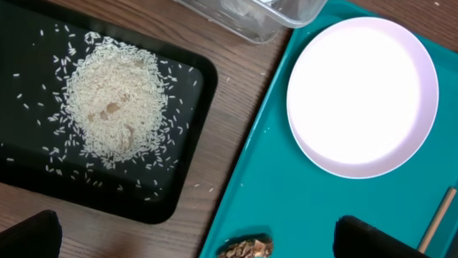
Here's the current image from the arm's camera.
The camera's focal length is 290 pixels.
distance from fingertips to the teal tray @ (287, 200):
11 inches.
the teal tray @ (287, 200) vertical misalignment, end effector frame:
Down by 7 inches.
